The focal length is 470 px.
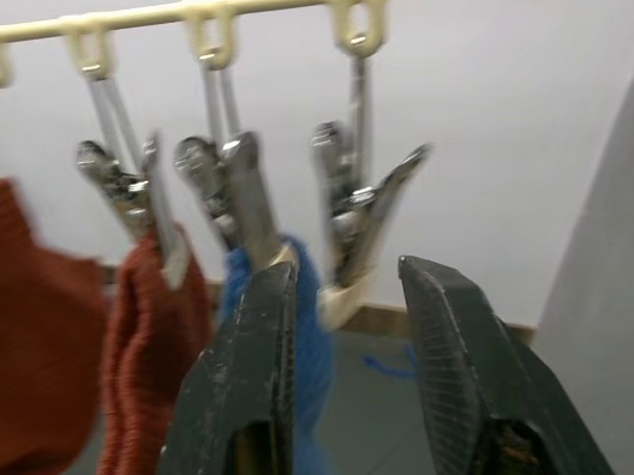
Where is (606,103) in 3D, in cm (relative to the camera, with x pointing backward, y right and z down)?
(-73.7, 46.1, -21.3)

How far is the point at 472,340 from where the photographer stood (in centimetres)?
7.2

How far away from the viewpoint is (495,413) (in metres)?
0.062

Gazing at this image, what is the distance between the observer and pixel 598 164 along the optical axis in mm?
778

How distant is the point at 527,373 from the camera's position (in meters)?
0.067

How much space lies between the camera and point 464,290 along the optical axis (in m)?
0.082

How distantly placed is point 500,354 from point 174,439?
0.156 ft

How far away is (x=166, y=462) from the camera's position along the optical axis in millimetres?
59

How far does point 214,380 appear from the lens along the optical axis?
0.066 meters

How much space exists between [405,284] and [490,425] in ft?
0.141

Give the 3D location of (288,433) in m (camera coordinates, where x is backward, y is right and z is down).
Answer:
(-0.067, -0.004, 0.028)

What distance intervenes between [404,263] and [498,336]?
3.4 cm

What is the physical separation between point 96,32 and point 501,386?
218mm

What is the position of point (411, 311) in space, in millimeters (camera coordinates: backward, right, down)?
(-98, 19, 15)

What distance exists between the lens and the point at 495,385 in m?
0.065

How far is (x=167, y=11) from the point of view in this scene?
194 mm
